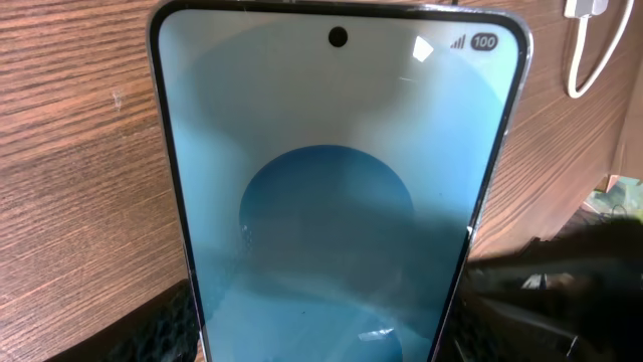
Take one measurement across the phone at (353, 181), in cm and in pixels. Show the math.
Real size ~ 6.8 cm
Edge pixels: (172, 180), (488, 183)
Apparent size = sqrt((488 - 172)**2 + (183 - 180)**2) = 316 px
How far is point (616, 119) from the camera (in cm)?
60.6
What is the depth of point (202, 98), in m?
0.063
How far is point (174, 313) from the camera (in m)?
0.081
